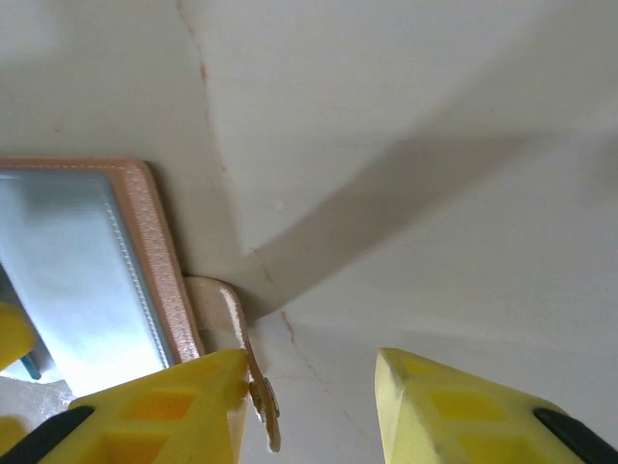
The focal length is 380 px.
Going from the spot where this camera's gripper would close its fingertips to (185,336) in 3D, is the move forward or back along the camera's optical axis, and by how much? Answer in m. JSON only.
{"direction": "forward", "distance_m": 0.028}

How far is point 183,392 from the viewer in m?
0.070

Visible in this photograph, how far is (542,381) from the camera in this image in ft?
0.335

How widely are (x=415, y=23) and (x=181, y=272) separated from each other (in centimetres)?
9.2

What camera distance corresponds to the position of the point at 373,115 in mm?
80

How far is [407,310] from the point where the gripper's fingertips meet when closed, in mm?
30

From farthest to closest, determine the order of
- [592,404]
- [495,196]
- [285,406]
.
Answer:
[285,406]
[592,404]
[495,196]

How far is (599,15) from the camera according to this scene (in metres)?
0.062

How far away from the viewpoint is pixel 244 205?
0.328 feet

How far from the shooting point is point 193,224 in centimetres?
10.7

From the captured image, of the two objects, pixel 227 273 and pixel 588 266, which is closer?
pixel 588 266

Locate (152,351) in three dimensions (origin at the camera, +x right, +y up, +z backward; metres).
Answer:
(-0.052, -0.040, -0.128)

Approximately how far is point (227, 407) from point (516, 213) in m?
0.072

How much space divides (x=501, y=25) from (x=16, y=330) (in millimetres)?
155

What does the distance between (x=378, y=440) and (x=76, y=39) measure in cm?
15.1

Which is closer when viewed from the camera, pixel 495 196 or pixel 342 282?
pixel 495 196

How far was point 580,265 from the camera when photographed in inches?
3.29

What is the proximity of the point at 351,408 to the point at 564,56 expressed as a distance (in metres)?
0.115

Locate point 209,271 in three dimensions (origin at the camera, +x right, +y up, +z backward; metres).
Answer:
(-0.030, -0.012, -0.115)

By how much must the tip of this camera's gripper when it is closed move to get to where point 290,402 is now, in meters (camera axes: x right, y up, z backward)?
(-0.008, -0.028, -0.043)

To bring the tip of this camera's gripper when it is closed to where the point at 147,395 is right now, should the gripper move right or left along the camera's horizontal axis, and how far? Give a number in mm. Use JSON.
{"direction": "left", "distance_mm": 31}

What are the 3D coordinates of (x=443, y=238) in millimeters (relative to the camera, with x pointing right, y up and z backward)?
(32, -1, -89)

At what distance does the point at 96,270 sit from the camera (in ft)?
0.376

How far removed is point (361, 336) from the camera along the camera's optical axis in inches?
4.40

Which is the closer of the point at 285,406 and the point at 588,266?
the point at 588,266

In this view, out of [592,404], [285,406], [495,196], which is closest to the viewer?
[495,196]
